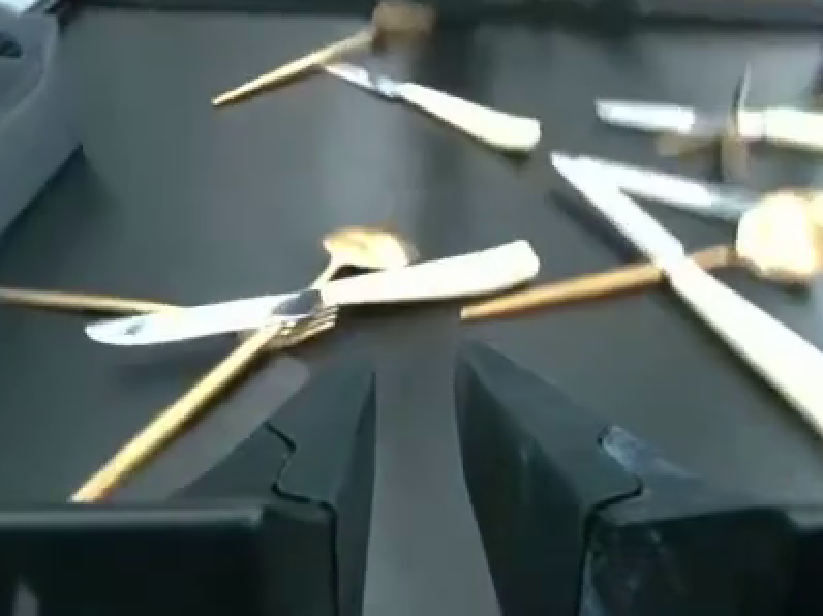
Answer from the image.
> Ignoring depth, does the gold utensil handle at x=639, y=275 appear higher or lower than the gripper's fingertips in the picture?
higher
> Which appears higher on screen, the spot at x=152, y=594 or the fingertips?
the fingertips
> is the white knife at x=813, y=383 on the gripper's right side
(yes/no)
yes
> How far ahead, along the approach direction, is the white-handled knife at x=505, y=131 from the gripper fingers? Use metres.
0.356
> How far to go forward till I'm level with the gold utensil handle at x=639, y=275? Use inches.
8.9
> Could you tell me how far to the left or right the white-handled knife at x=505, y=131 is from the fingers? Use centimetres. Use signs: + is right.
+9.0
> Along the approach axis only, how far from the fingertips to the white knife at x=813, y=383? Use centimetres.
15.3
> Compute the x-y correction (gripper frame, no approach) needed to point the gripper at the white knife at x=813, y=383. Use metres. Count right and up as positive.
(+0.187, -0.094)
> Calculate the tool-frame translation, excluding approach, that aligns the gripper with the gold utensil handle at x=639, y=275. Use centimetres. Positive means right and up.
(+13.7, -7.4)
